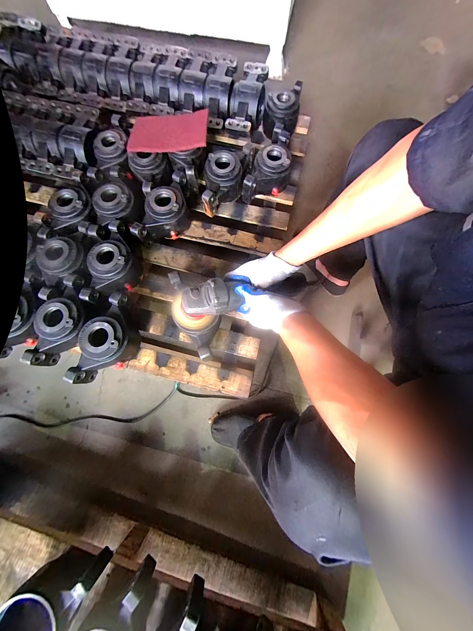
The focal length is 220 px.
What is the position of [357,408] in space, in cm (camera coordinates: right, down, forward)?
(10.8, 8.3, 19.9)

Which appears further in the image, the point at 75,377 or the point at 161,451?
the point at 161,451

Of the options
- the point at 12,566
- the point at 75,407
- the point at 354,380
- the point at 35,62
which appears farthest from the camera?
the point at 35,62

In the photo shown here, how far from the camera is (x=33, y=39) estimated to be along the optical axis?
0.741 meters

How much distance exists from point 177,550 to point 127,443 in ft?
0.959

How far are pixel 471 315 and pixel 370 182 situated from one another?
0.197 m

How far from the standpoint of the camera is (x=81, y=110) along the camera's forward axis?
67.5cm

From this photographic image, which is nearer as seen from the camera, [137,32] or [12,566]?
[12,566]

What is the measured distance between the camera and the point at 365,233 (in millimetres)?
335

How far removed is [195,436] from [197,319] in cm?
36.7

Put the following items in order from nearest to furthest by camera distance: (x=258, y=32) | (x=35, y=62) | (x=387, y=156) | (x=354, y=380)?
(x=354, y=380)
(x=387, y=156)
(x=35, y=62)
(x=258, y=32)

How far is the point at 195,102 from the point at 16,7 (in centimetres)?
181.8

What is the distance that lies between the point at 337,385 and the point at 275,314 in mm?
153

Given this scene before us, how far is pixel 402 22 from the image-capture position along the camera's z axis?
1069mm

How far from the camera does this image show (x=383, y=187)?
0.287 metres

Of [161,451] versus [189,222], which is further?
[189,222]

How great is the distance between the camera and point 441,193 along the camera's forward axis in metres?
0.235

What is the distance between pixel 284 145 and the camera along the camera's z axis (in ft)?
2.246

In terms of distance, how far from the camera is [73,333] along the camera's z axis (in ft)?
1.709

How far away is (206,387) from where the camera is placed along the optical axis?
0.575 metres

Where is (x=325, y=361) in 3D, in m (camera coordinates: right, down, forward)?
(0.101, 0.053, 0.254)

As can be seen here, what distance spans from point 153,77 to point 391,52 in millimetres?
1144

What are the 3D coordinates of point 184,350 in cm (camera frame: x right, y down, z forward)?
(-16.4, 11.2, 70.2)
